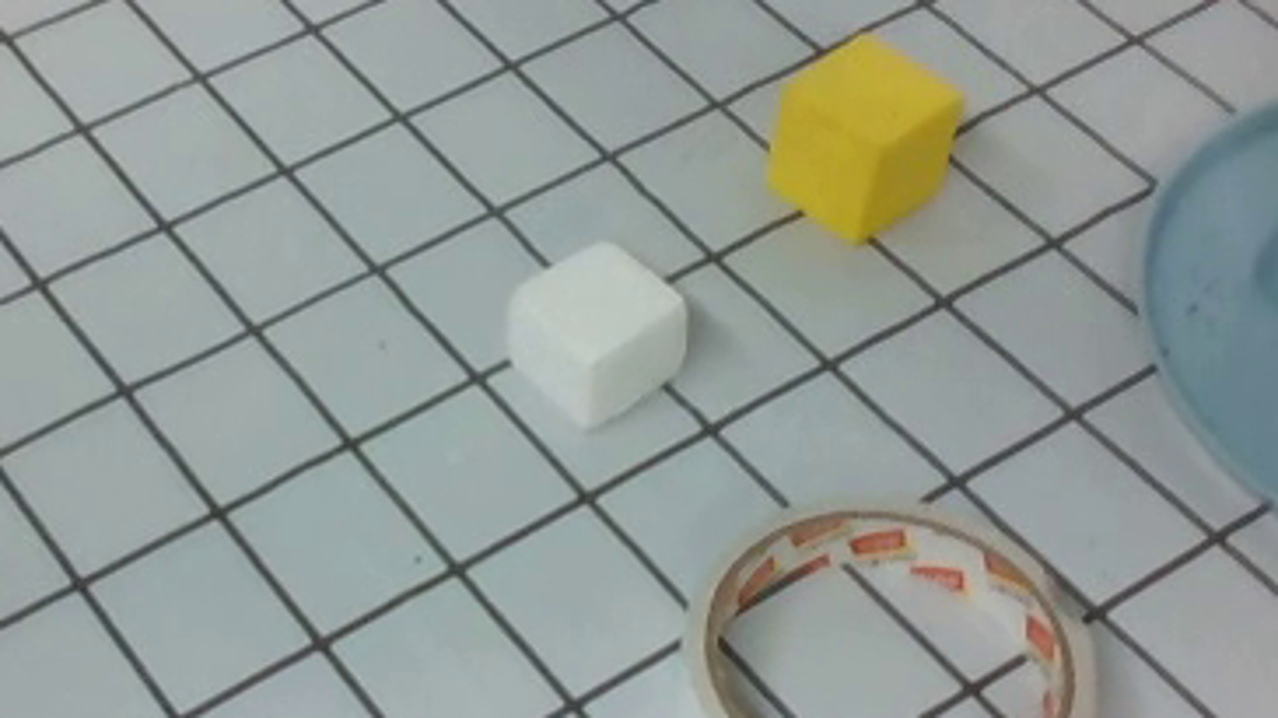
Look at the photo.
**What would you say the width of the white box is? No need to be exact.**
4 centimeters

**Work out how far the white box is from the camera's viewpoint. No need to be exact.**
53 centimeters

